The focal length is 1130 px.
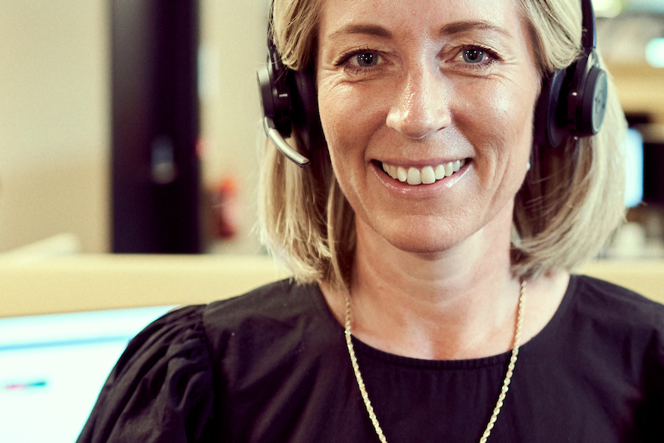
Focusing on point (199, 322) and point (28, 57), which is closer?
point (199, 322)

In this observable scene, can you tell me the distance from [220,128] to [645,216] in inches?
148

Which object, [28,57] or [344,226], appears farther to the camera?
[28,57]

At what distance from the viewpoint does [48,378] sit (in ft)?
5.28

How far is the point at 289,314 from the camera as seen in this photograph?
40.0 inches

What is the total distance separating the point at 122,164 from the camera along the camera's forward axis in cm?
671

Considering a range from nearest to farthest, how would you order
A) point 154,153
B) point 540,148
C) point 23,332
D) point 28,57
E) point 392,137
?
point 392,137 → point 540,148 → point 23,332 → point 28,57 → point 154,153

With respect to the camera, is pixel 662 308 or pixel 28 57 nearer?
pixel 662 308

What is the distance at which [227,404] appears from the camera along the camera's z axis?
97cm

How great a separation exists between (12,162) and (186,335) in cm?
455

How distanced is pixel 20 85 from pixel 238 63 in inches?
119

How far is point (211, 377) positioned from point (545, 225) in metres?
0.35

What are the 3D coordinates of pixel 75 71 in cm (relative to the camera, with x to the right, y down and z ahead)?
(-128, -76, 585)

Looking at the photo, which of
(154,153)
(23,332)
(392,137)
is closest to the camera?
(392,137)

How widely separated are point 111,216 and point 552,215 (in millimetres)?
5490

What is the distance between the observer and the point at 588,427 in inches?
37.4

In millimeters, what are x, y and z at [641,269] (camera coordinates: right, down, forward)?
(457, 71, 1629)

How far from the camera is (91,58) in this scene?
6.01m

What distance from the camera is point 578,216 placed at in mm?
1064

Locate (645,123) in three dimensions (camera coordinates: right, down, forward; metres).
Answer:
(1.54, -0.48, 5.39)

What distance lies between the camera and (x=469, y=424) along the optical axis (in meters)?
0.95

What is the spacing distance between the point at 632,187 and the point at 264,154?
380cm

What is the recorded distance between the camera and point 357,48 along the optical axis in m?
0.94
